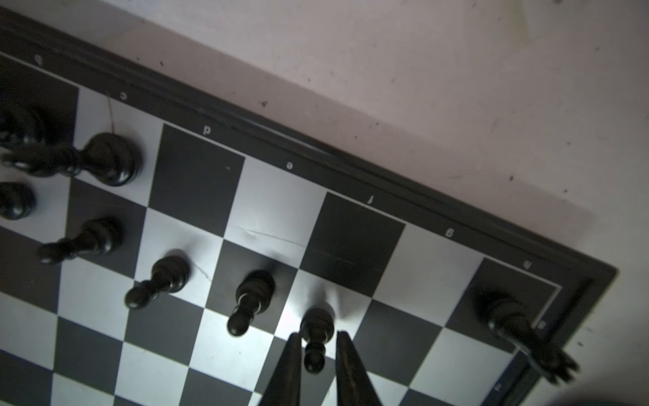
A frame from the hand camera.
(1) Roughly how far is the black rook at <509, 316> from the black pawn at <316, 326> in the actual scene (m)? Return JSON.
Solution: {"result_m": 0.080}
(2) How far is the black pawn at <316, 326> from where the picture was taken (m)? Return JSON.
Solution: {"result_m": 0.100}
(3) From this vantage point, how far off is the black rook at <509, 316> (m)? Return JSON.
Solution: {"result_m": 0.093}
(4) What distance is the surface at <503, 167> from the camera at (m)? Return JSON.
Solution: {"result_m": 0.107}
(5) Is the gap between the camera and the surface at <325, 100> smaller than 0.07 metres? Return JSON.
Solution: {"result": false}
